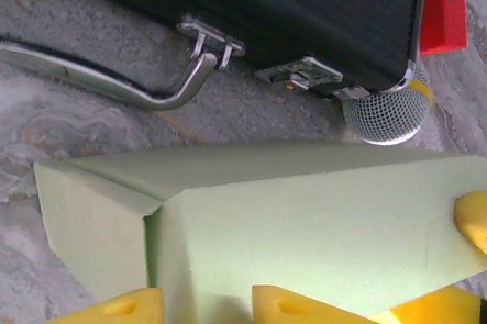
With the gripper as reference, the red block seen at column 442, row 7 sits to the right.
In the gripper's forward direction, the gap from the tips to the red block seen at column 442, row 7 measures 25 centimetres.
